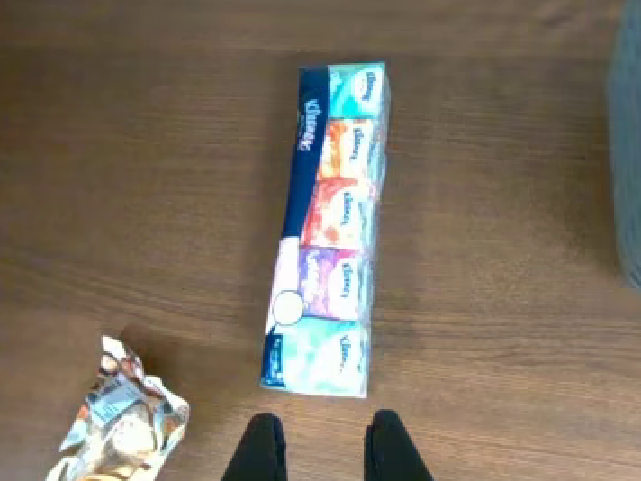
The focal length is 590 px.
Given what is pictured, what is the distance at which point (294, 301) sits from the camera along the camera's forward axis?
43.7cm

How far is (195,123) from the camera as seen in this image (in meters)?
0.58

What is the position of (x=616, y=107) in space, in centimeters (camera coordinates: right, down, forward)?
(23.3, -10.5, 44.5)

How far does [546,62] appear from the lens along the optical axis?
0.52m

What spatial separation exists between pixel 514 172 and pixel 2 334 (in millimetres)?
485

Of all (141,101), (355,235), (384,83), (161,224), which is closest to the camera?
(355,235)

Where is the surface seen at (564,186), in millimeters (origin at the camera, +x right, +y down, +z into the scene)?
(205, -45, 479)

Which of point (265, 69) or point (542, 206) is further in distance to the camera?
point (265, 69)

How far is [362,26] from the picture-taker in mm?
569

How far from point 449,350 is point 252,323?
0.17 metres

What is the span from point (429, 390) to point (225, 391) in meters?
0.17

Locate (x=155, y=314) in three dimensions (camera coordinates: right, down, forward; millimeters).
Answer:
(-144, 65, 526)

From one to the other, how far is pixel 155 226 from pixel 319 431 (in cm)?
24.1

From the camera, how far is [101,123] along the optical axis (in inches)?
23.68

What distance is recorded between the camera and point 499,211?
1.591ft

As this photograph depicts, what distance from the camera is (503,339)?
1.488 ft

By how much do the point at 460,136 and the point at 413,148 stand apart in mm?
43

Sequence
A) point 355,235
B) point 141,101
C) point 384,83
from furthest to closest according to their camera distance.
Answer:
1. point 141,101
2. point 384,83
3. point 355,235

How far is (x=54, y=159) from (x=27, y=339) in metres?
0.18

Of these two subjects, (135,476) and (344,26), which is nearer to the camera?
(135,476)

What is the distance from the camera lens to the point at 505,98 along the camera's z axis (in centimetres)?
51.4

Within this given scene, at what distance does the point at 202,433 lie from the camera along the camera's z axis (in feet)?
1.59
